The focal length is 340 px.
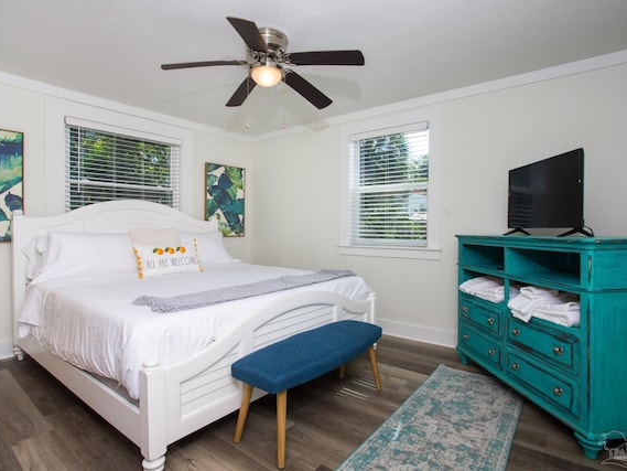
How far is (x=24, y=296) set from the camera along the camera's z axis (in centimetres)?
276

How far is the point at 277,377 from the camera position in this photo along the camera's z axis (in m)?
1.54

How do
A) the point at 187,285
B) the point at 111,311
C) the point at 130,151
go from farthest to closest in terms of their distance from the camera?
the point at 130,151 > the point at 187,285 > the point at 111,311

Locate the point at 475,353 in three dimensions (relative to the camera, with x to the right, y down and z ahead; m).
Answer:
(1.21, 0.88, 2.57)

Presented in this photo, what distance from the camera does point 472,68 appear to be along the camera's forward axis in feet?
8.83

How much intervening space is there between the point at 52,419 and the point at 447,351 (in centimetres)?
289

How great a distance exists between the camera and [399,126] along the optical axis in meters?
3.44

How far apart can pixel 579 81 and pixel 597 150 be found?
544 mm

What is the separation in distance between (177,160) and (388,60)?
2603mm

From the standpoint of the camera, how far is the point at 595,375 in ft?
5.31

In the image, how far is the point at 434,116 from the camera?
3.23m

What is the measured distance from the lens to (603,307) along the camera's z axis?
162cm

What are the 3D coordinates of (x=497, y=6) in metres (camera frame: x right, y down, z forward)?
(1.03, -1.28, 1.92)

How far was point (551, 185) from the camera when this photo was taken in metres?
2.22

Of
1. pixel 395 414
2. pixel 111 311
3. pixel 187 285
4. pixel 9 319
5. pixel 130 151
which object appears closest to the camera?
pixel 111 311

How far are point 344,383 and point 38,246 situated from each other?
2.62 m

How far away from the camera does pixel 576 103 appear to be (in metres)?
2.58

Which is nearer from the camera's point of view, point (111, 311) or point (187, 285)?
point (111, 311)

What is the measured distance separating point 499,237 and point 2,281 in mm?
3851

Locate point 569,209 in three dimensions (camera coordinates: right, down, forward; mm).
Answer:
(1527, -157, 2061)

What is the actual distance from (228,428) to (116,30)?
2.50 m

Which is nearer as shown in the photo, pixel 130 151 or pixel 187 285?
pixel 187 285
